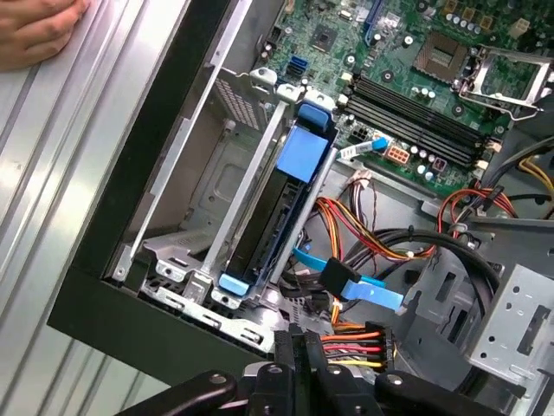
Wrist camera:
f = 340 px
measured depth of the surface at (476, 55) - 321 mm
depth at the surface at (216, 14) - 176 mm
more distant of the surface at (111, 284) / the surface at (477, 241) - The surface at (477, 241)
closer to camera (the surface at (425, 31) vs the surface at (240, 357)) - The surface at (240, 357)
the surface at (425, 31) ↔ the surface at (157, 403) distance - 369 mm
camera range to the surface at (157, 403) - 90 mm
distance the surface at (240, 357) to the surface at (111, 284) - 79 mm
